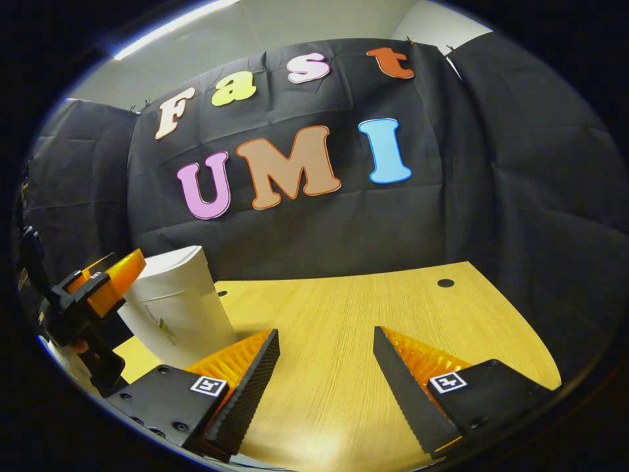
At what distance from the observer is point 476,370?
57mm

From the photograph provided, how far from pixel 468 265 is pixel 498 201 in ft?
1.15

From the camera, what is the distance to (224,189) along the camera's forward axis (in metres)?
0.82

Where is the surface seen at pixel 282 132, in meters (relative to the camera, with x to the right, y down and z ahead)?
(-0.122, -0.451, 0.732)

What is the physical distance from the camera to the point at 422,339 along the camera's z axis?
1.116 feet

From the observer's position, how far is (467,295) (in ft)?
1.44

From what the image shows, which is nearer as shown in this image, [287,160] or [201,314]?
[201,314]

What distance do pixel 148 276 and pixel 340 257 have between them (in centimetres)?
65.1

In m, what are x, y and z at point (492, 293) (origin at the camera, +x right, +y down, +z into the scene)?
(0.467, 0.155, 0.404)

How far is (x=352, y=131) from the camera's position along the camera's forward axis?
68.9 cm

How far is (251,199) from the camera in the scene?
0.81 meters

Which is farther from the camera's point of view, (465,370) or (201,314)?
(201,314)

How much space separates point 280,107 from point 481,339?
1024mm

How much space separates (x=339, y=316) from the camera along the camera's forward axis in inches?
19.31

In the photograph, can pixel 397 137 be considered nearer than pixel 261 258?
Yes

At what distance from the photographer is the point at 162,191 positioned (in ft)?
2.85

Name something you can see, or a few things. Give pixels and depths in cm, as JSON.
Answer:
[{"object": "wood desktop", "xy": [365, 315], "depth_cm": 47.4}]

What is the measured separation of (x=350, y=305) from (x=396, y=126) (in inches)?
27.59
